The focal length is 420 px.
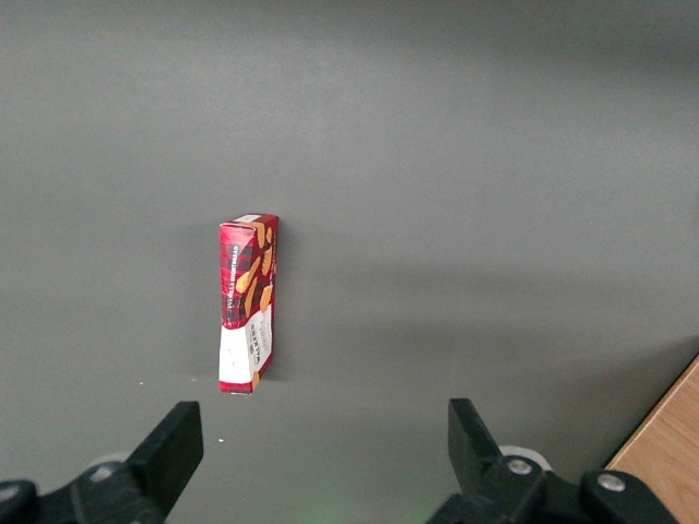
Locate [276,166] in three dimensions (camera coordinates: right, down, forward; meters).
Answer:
(-0.093, -0.124, 0.519)

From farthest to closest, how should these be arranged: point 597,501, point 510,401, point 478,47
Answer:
point 510,401, point 478,47, point 597,501

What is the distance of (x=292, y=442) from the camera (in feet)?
2.033

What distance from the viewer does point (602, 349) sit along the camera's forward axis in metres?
0.576

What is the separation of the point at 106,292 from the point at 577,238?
0.617 m

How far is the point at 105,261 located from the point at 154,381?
0.179m

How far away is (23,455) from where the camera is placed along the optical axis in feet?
2.066

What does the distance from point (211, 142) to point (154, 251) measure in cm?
15.9

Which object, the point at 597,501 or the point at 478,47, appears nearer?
the point at 597,501

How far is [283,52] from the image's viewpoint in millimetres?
486

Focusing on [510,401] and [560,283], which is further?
[510,401]

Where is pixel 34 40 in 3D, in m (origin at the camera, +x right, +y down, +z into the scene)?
(-0.365, -0.261, 0.486)

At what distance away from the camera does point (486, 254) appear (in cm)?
54.5

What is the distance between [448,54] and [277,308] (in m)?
0.379

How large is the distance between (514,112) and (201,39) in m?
0.375

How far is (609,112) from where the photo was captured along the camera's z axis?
1.641 feet

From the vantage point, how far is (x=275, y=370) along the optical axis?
1.964ft

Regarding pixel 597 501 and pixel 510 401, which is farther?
pixel 510 401

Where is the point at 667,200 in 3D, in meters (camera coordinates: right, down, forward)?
(0.395, -0.085, 0.527)

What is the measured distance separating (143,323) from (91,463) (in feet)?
0.883

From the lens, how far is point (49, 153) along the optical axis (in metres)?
0.516

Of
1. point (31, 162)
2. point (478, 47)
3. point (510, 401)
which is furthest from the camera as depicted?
point (510, 401)

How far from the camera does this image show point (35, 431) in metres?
0.617
